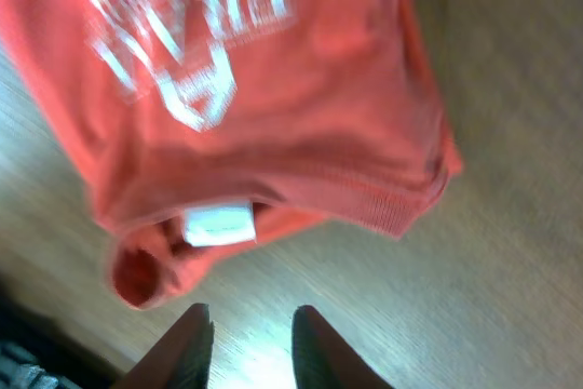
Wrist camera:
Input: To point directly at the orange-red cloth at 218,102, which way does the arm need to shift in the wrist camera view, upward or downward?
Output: Up
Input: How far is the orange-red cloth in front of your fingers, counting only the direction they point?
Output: Around 9.1 centimetres
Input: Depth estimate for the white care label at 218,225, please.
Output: Around 16.6 centimetres
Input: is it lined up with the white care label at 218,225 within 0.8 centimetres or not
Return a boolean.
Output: False
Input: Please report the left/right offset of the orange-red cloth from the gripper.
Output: Left: 1.5 centimetres
